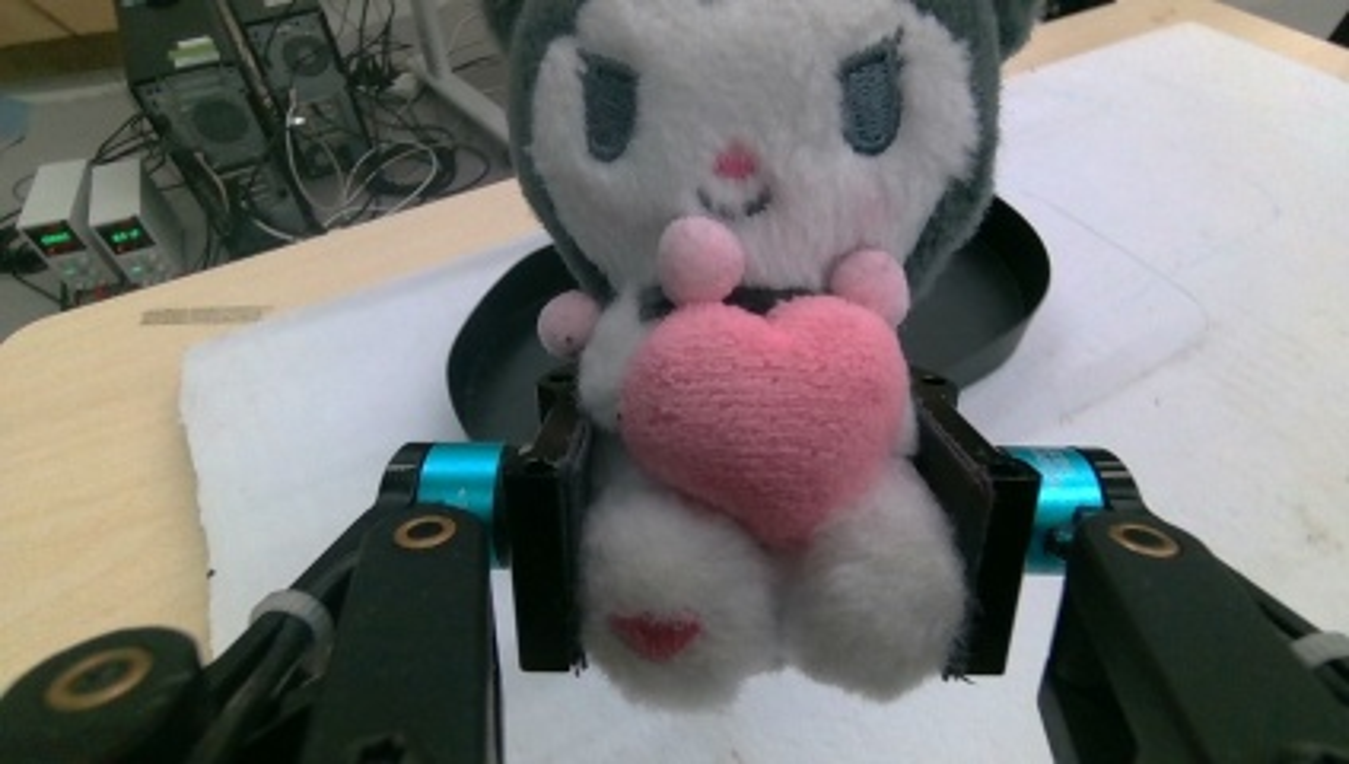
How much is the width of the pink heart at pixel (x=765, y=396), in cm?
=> Around 3.0 cm, I'd say.
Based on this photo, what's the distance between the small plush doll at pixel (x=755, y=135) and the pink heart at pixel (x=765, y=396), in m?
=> I'd say 0.032 m.
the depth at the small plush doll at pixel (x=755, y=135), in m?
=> Depth: 0.082 m.
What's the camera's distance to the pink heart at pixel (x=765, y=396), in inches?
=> Roughly 3.0 in from the viewpoint.
